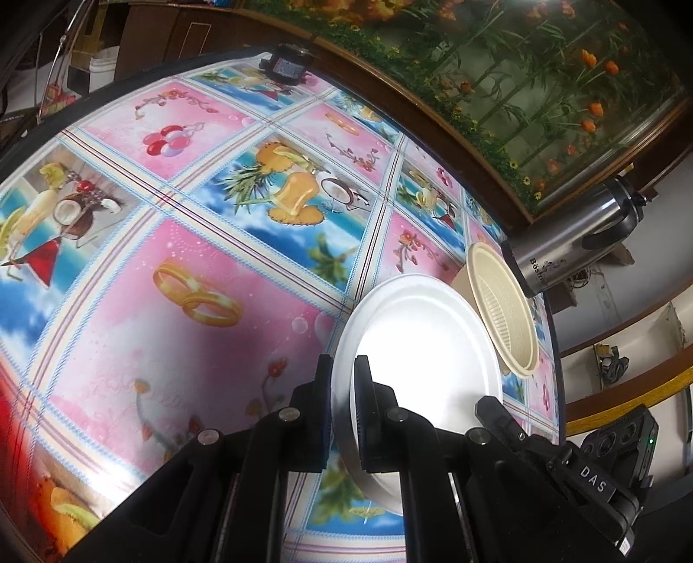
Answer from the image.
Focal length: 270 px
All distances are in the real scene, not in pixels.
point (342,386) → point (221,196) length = 13.8 centimeters
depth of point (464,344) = 16.6 centimeters
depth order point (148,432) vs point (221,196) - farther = point (221,196)
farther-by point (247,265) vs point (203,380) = 3.8 centimeters
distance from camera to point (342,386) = 10.2 centimeters
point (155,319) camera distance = 10.5 centimeters
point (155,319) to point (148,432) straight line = 5.4 centimeters
